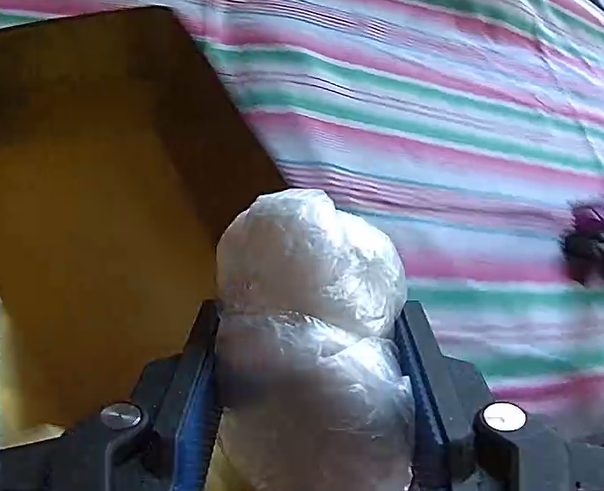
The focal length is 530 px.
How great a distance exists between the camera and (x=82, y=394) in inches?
8.43

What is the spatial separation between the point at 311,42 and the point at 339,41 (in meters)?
0.03

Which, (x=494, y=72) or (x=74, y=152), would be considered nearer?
(x=74, y=152)

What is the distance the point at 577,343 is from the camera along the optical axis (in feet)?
1.02

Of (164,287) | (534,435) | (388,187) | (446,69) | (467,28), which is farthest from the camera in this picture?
(467,28)

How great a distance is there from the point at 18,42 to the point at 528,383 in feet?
1.13

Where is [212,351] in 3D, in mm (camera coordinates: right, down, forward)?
(-18, 21, 103)

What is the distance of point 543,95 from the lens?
0.47 m

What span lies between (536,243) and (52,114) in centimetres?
32.9

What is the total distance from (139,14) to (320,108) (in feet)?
0.44

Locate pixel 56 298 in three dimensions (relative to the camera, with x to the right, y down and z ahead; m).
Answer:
(-0.115, 0.028, 0.232)

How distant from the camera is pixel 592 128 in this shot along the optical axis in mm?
467

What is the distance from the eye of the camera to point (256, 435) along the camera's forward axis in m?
0.10

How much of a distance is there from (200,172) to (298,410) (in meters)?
0.21

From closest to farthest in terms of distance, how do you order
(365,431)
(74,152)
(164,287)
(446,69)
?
(365,431) → (164,287) → (74,152) → (446,69)

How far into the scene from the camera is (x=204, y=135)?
28.8 cm

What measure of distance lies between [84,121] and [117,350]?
0.457 ft

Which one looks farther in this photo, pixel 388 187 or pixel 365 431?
pixel 388 187

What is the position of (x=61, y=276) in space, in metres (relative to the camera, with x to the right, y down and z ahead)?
(-0.115, 0.017, 0.238)

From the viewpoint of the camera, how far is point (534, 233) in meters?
0.36

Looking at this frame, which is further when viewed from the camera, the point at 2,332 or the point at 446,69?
the point at 446,69

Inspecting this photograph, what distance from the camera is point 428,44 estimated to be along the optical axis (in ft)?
1.45

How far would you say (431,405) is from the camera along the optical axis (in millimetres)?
85
